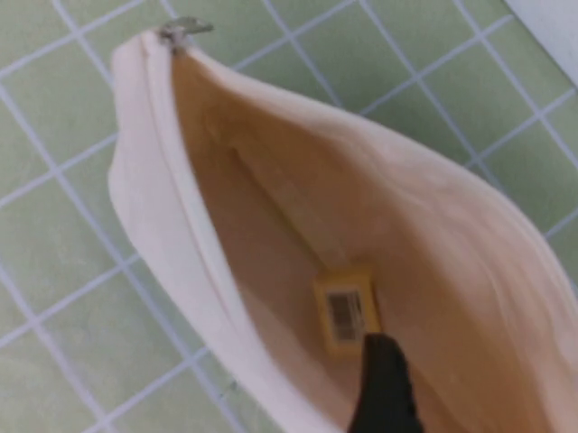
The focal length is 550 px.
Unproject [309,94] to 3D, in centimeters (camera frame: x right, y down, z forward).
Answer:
(1.1, -6.8, 27.8)

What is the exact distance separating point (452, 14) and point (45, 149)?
0.218 meters

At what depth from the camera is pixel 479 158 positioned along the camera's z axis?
285mm

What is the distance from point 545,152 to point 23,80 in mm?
258

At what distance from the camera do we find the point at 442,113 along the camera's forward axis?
28.5cm

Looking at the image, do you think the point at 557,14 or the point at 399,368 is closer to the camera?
the point at 399,368

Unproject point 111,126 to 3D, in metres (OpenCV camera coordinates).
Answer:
(-0.080, -0.046, 0.251)

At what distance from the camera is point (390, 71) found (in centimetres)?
28.5

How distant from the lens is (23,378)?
0.223 meters

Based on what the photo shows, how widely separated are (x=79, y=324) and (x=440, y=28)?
232mm

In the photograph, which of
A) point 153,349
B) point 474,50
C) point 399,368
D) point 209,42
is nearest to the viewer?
point 399,368

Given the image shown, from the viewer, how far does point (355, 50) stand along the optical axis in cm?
28.3

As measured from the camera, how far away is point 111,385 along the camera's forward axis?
0.227m

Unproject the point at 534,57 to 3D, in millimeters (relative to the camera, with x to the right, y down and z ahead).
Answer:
(134, -93, 300)

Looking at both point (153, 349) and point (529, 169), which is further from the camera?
point (529, 169)

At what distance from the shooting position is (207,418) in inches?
9.04

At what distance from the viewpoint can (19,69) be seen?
0.247 m

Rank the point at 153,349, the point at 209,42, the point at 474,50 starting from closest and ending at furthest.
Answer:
the point at 153,349 → the point at 209,42 → the point at 474,50

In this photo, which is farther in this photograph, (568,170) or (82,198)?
(568,170)

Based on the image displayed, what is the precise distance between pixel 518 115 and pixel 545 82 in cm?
2.7

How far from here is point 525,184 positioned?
28.6 cm

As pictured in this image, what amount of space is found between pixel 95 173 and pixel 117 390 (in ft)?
0.311

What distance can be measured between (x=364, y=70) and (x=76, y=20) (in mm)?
141
